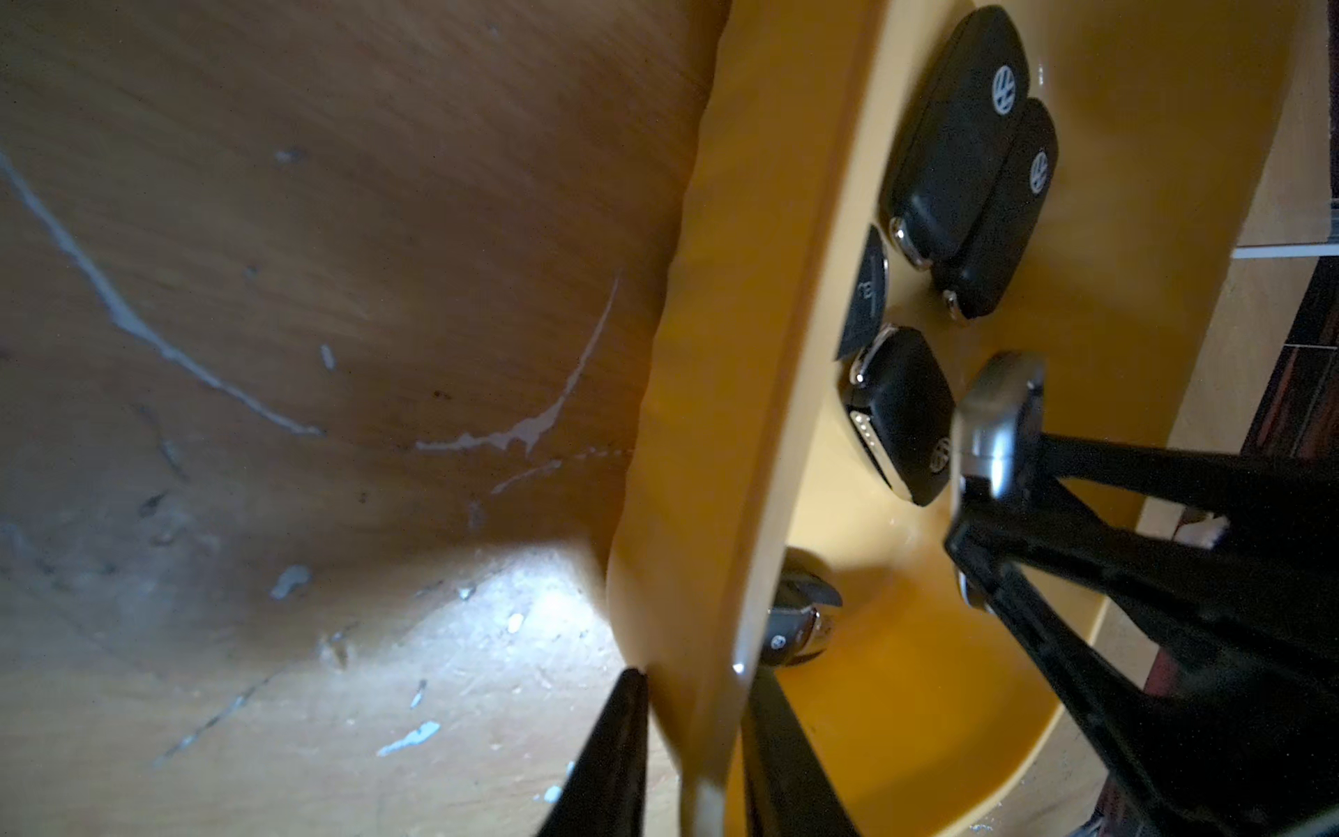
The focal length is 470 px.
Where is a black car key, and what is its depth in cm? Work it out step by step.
Location: (973, 277)
Opposite edges: (952, 310), (1053, 127)
Span in the image = √((1053 - 952)² + (310 - 127)²) = 209 px
Real span ≈ 6.6 cm
Distance = focal length · real span / span in the image = 470 · 6.6 / 209 = 14.8 cm
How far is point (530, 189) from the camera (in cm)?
9.6
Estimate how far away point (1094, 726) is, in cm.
10.7
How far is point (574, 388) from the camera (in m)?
0.11
